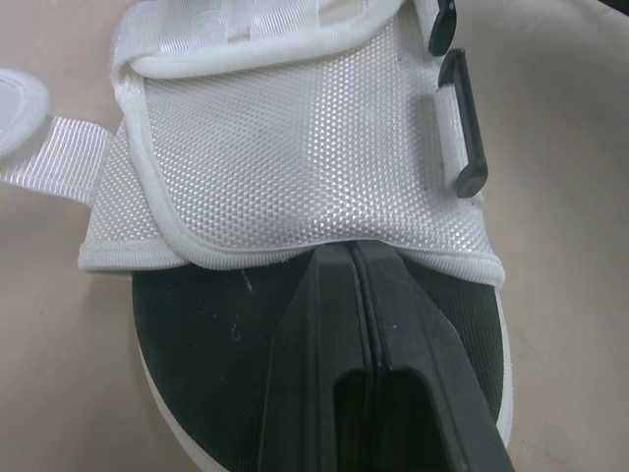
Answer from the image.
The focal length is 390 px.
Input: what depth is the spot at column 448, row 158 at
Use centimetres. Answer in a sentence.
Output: The distance between the lens and the spot at column 448, row 158 is 9.2 centimetres.
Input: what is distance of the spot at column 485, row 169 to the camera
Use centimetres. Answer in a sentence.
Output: The distance between the lens and the spot at column 485, row 169 is 8.4 centimetres.
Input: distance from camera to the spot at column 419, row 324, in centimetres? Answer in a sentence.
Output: Seen from the camera, the spot at column 419, row 324 lies at a depth of 6.3 centimetres.
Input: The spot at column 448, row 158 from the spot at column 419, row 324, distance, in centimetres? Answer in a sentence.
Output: The spot at column 419, row 324 lies at a distance from the spot at column 448, row 158 of about 4.6 centimetres.
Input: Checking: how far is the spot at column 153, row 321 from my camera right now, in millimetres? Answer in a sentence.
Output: The spot at column 153, row 321 sits 99 millimetres from the camera.
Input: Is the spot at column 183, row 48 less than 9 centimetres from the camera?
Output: no
